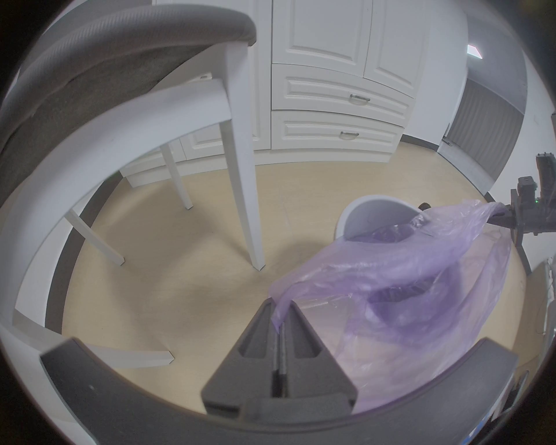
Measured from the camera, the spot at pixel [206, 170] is 687 millimetres away.
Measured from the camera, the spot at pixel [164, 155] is 353 millimetres away.
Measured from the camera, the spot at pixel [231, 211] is 522 millimetres away.
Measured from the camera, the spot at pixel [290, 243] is 442 millimetres away.
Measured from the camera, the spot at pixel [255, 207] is 225 millimetres away.
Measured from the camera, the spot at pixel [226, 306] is 322 millimetres away.
